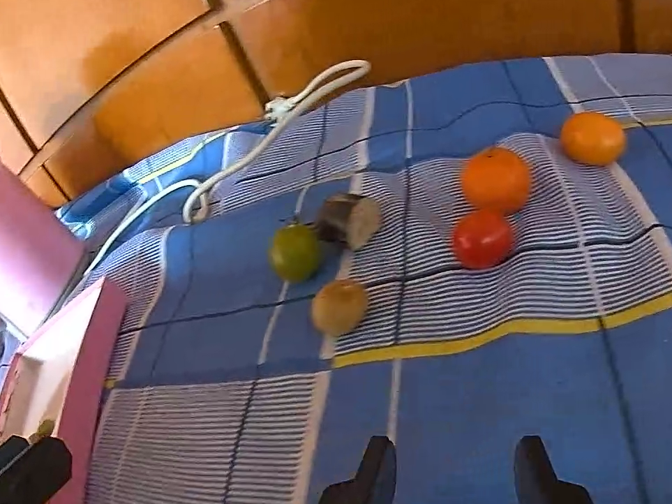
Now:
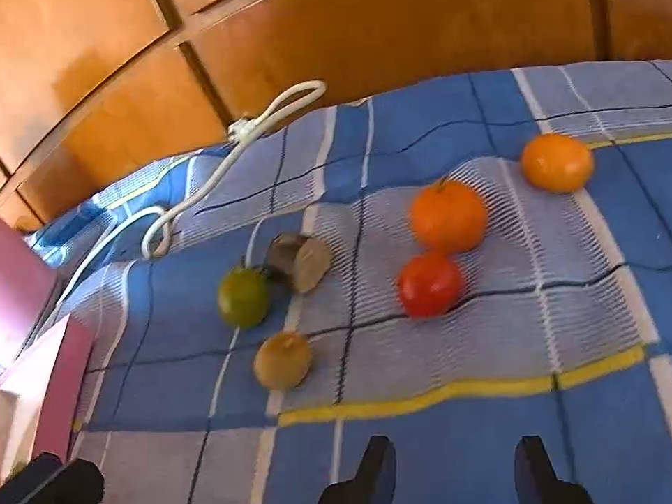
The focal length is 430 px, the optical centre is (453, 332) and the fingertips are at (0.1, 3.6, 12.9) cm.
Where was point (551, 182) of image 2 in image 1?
[587, 155]
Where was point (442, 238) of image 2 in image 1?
[492, 198]
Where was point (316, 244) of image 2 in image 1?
[369, 204]
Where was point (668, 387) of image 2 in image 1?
out of view
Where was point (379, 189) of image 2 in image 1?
[424, 159]
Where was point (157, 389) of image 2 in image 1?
[200, 343]
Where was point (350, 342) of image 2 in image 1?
[404, 292]
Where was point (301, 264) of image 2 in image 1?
[355, 221]
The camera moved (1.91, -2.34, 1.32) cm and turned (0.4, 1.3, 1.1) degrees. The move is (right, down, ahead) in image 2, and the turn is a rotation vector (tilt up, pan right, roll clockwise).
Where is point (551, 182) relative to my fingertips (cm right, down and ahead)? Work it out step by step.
Match in image 1: (587, 155)
Lens distortion: too large to triangulate
Depth ≈ 21.9 cm
Right of the camera ≈ 5.3 cm
Down from the camera ≈ -8.1 cm
Offset = (right, down, depth) - fingertips = (5.3, -8.1, 21.9) - (0.1, 3.6, 12.9) = (5.2, -11.7, 9.0) cm
Between the fingers? no
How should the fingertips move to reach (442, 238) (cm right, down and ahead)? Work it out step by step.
Match in image 1: (492, 198)
Lens distortion: small
With the camera's turn undone = (492, 198) rotated by (-0.4, -1.3, -1.1) degrees = (480, 201)
Shift in x = 480 - 442 = 38 px
Pixels from centre = 480 - 453 = 27 px
Depth = (focal length * move right - pixels from centre * move ahead) / shift = (430 * 1.91 - 27 * 1.32) / 38 = (821.3 - 35.64) / 38 = 785.66 / 38 = 20.7 cm
Right of the camera = (x - centre x) * depth / focal length = (442 - 453) * 20.7 / 430 = -0.5 cm
Down from the camera = (y - centre y) * depth / focal length = (238 - 332) * 20.7 / 430 = -4.5 cm
Offset = (right, down, depth) - fingertips = (-0.5, -4.5, 20.7) - (0.1, 3.6, 12.9) = (-0.6, -8.1, 7.8) cm
Between the fingers? no
